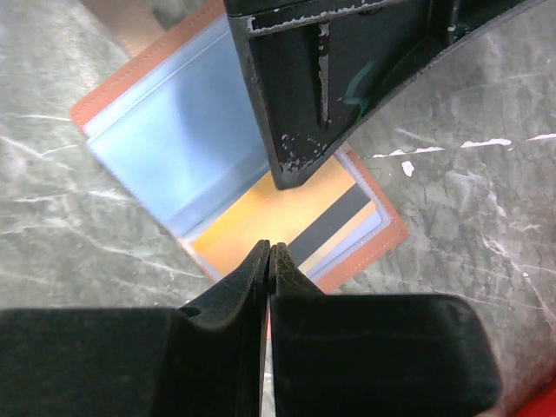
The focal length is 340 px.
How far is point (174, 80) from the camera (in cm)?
16.3
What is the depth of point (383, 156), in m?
0.19
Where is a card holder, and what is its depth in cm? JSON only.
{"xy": [168, 123], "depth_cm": 16.4}
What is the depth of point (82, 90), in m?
0.17
